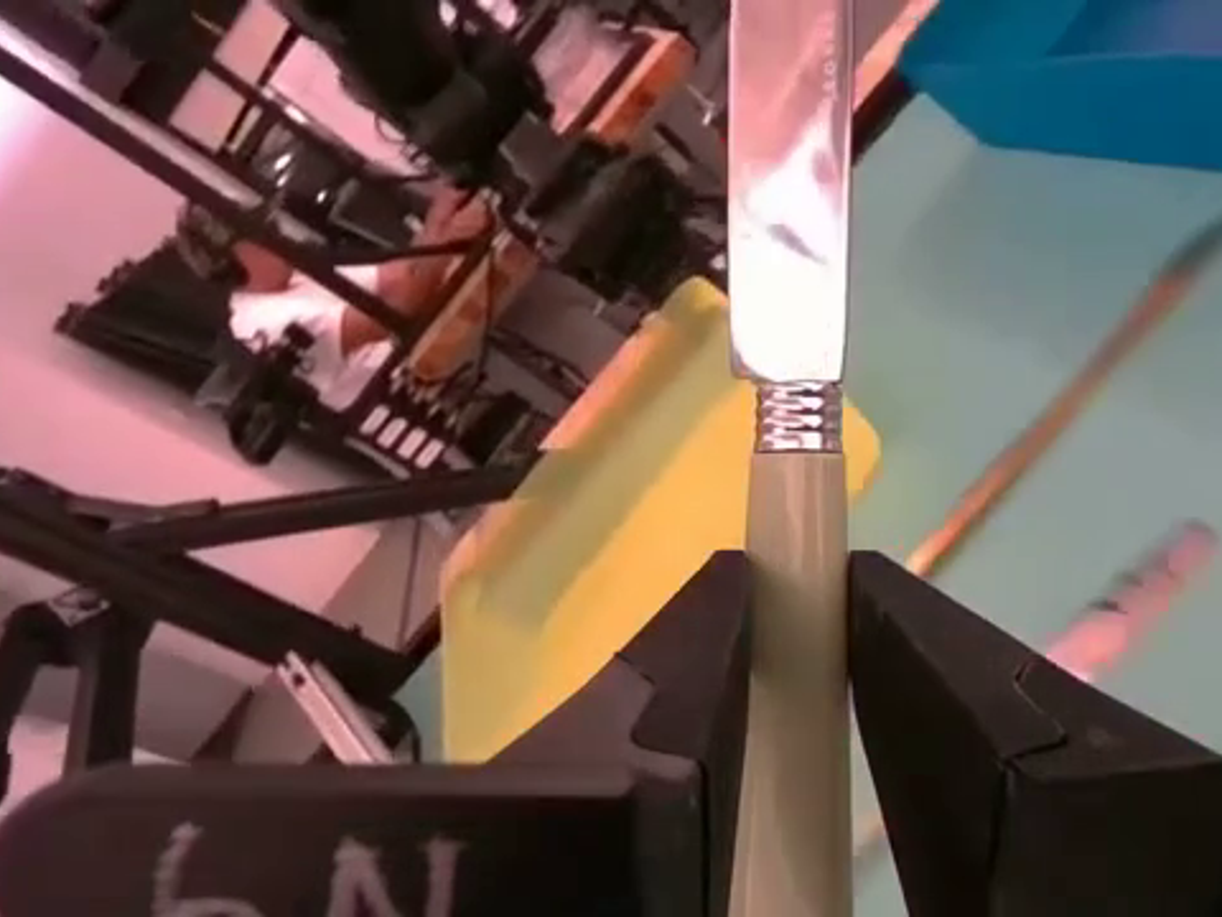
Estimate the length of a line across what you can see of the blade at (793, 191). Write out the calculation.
Real size: about 1.4 cm
Edge pixels: (729, 191), (849, 191)
Apparent size = 849 - 729 = 120 px
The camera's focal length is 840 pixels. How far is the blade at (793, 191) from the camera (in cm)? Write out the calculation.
Distance = focal length * real size / apparent size = 840 * 1.4 / 120 = 9.8 cm
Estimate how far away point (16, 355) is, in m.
3.441
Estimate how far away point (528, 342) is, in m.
1.867
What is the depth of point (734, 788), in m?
0.078
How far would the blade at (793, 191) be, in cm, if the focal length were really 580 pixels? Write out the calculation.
Distance = focal length * real size / apparent size = 580 * 1.4 / 120 = 6.8 cm
